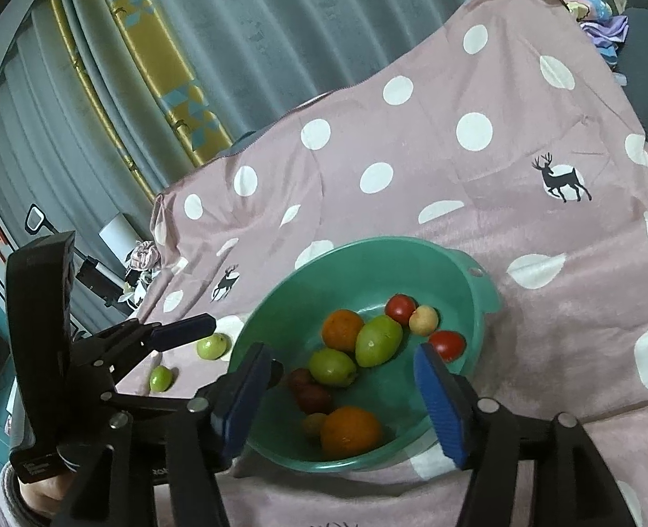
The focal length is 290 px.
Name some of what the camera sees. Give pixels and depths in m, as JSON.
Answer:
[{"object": "bowl", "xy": [477, 292], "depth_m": 0.162}]

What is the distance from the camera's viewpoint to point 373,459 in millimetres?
118

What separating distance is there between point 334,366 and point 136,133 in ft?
4.035

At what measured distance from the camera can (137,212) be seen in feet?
4.116

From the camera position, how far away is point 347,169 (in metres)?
0.561

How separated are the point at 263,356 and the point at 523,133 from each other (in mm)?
475

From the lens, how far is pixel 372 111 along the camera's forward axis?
0.527 meters

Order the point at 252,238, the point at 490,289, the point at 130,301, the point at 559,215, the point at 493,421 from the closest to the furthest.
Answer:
the point at 493,421, the point at 490,289, the point at 559,215, the point at 252,238, the point at 130,301

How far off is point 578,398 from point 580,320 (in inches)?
2.89

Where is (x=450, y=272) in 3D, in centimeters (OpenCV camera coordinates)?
(9.5, 0.6, 20.3)

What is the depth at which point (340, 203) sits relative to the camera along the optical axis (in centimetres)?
53.1

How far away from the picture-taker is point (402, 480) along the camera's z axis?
6.11 inches

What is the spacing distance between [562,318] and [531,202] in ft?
0.634

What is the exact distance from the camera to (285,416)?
227 millimetres

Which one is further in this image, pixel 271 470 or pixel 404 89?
pixel 404 89

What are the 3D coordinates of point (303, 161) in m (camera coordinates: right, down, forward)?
(-0.047, -0.222, 0.603)

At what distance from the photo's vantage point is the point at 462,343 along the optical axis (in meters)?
0.205

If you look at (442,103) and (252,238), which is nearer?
(442,103)
